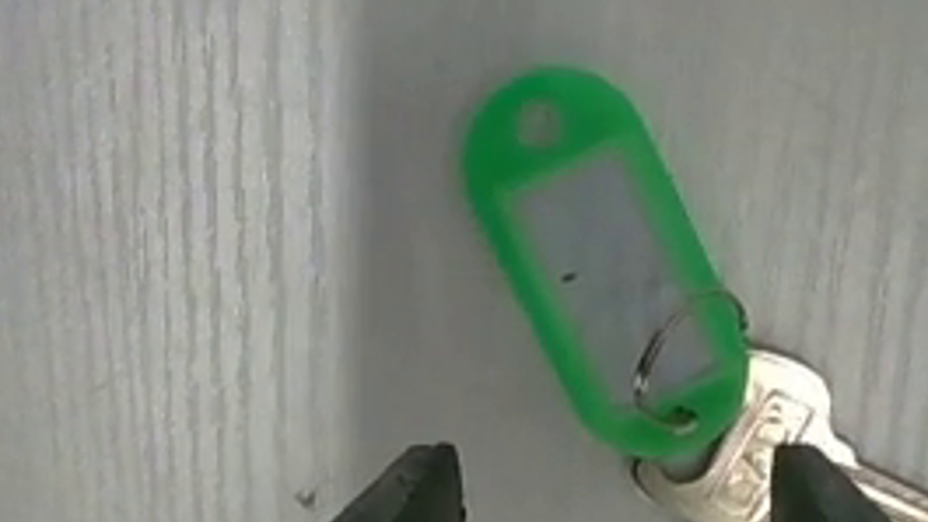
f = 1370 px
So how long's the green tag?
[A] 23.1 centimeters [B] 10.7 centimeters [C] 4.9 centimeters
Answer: C
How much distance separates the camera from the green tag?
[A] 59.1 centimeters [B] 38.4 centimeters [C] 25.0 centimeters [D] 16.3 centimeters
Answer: D
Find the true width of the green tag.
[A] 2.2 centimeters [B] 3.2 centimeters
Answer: A
